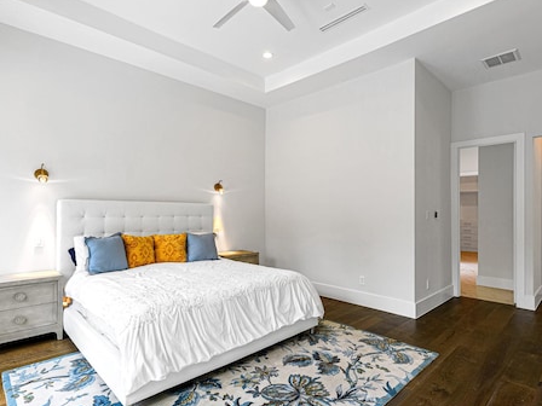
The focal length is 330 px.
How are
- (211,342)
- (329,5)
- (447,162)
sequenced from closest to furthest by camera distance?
1. (211,342)
2. (329,5)
3. (447,162)

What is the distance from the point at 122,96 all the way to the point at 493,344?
4.98 m

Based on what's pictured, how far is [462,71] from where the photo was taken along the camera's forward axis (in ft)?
14.4

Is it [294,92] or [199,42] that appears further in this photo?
[294,92]

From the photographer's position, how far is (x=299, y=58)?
4.56 metres

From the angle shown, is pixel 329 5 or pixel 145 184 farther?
pixel 145 184

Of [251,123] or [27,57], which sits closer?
[27,57]

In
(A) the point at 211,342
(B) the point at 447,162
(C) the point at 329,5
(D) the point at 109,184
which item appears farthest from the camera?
(B) the point at 447,162

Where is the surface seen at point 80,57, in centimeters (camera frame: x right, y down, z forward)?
(-222, -169, 387)

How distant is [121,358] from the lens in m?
2.07

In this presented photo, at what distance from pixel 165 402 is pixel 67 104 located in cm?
334

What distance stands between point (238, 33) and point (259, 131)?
82.6 inches

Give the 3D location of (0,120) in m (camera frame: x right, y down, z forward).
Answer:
(-2.72, -0.82, 3.32)

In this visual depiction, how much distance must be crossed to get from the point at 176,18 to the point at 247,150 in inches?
94.0

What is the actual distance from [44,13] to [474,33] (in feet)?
14.0

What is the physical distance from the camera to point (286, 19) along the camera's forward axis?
10.5ft

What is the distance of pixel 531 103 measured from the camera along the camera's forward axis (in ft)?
14.5

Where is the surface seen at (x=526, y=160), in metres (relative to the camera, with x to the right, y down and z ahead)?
(3.43, -0.57, 4.41)

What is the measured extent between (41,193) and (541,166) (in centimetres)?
661

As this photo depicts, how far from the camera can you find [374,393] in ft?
7.53

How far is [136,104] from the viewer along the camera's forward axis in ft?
14.2

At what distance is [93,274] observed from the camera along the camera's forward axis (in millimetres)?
3243

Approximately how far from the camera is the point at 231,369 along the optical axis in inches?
104
